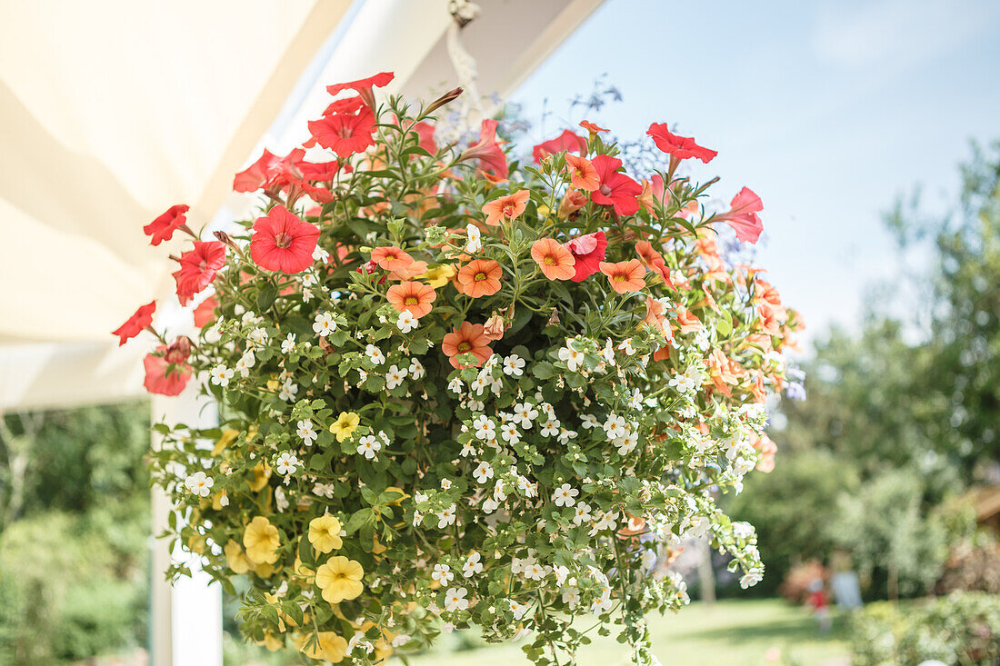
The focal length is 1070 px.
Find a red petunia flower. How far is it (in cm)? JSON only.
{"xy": [678, 144], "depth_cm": 76.4}
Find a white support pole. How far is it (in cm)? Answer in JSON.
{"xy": [194, 593], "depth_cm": 136.5}
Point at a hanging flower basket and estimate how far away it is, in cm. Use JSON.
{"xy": [461, 384], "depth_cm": 73.3}
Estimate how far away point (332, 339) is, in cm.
73.9
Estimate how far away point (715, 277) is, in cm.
81.7
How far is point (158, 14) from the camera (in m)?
0.851
